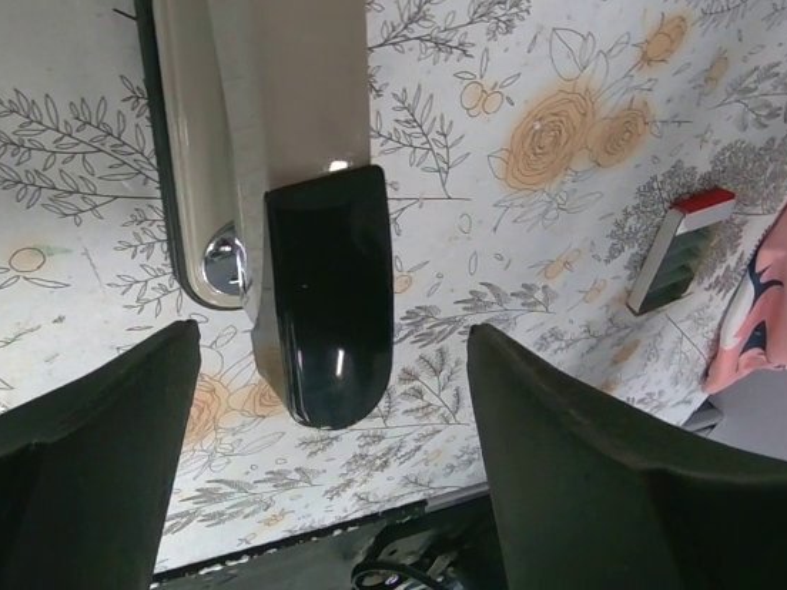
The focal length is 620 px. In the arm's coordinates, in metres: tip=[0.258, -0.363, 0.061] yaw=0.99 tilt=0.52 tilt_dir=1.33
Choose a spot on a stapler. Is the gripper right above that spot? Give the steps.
Stapler: pixel (305, 164)
Going straight down, the gripper lands at: (333, 331)
Gap right in the picture ≈ -0.006 m
Gap up in the picture ≈ 0.050 m
Picture right, in the arm's axes = (cos(yaw), sin(yaw)) = (cos(0.99), sin(0.99)) = (0.549, 0.836)
Picture up, in the arm's axes = (-sin(yaw), cos(yaw)) = (-0.836, 0.549)
Move = gap right * picture right + gap up * picture up = -0.006 * (0.549, 0.836) + 0.050 * (-0.836, 0.549) = (-0.045, 0.022) m
Goal = tip + move = (0.258, -0.363) + (-0.045, 0.022) = (0.213, -0.341) m
Distance to move = sqrt((-0.045)^2 + 0.022^2) = 0.050 m
Lined up (within 0.02 m)? 0.050 >= 0.02, so no
